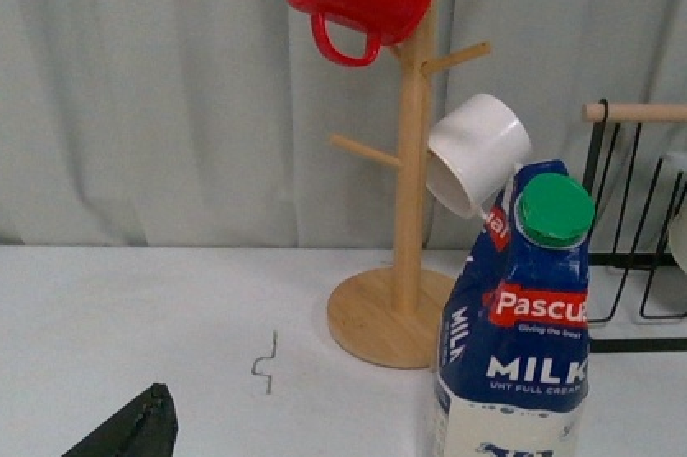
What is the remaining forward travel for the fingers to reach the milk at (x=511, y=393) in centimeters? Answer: 14.7 cm
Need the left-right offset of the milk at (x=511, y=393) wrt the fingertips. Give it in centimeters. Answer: 5.4 cm right
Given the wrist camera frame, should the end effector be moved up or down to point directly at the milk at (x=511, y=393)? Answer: down
